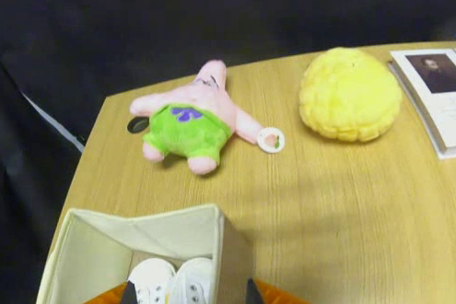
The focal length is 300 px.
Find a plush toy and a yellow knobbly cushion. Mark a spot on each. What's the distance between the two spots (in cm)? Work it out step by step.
Plush toy: pixel (193, 114), depth ~ 50.2 cm
Yellow knobbly cushion: pixel (349, 91), depth ~ 41.3 cm
Gap in the image plane ~ 24.5 cm
Depth gap = 50.2 - 41.3 = 8.9 cm
Total distance = sqrt(gap in the image plane**2 + depth gap**2) = sqrt(24.5**2 + 8.9**2) = 26.1 cm
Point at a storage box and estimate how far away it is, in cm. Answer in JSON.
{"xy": [103, 245], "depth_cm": 43.7}
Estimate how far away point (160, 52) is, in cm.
73.6
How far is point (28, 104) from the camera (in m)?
0.948
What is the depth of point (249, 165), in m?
0.531
